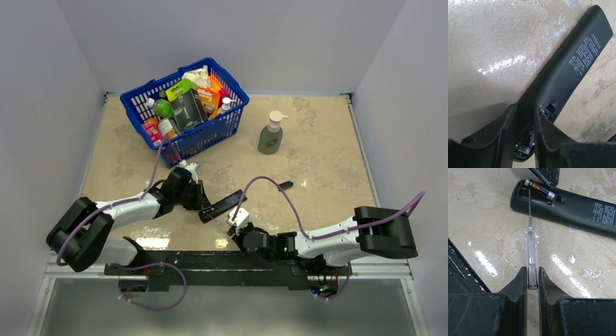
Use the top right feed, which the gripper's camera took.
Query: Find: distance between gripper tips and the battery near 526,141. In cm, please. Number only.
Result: 3
